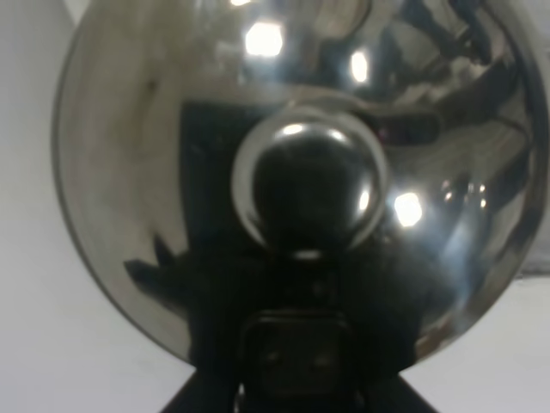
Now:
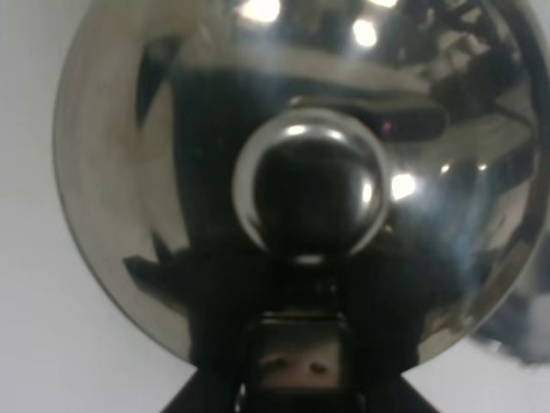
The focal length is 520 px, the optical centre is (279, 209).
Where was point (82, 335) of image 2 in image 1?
[29, 283]
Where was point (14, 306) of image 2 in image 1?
out of view
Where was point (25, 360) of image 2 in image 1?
out of view
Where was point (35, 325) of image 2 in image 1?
out of view
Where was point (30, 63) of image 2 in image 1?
out of view
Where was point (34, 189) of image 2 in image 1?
out of view
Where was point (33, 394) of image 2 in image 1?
out of view
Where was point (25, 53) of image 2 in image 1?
out of view
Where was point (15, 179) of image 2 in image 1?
out of view
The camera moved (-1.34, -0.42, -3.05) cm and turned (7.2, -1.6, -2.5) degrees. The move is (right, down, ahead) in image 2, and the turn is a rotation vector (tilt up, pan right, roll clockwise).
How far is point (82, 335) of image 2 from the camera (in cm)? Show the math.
Same point in image 1: (29, 283)
Lens distortion: small
With the camera's turn undone = (29, 283) rotated by (-7.2, 1.6, 2.5) degrees = (36, 339)
Disparity in x = 36 - 82 = -46 px
Pixels from centre = 36 - 279 = -243 px
Depth = (focal length * move right - pixels from centre * move ahead) / disparity = (520 * (-1.34) - (-243) * (-3.05)) / (-46) = (-696.8 - 741.15) / (-46) = -1437.95 / (-46) = 31.3 cm
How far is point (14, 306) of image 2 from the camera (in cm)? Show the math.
Same point in image 1: out of view, so can't triangulate
Depth: about 28.9 cm
